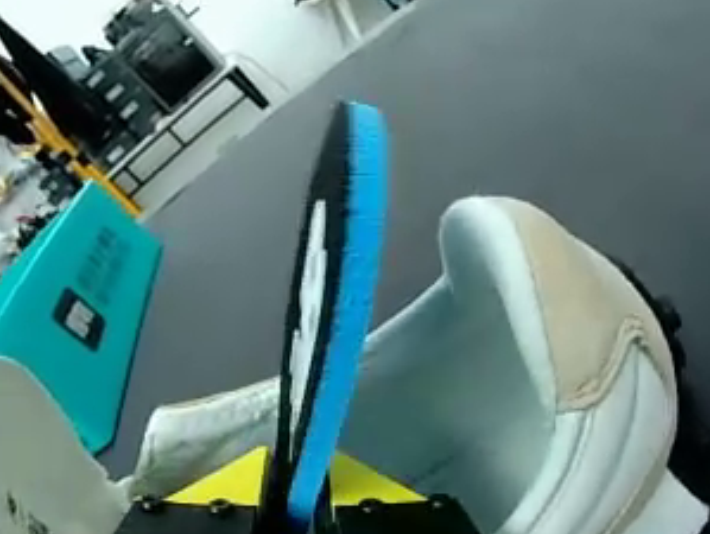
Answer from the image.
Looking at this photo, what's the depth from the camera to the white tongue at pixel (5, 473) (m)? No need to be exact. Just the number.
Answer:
0.10
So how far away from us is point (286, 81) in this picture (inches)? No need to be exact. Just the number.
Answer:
113
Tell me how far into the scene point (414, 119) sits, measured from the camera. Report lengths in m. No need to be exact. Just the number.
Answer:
0.46
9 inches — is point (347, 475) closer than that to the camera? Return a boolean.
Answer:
true
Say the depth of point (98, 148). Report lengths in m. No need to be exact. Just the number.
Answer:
2.31
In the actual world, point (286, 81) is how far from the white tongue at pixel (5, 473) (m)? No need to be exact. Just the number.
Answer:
3.02
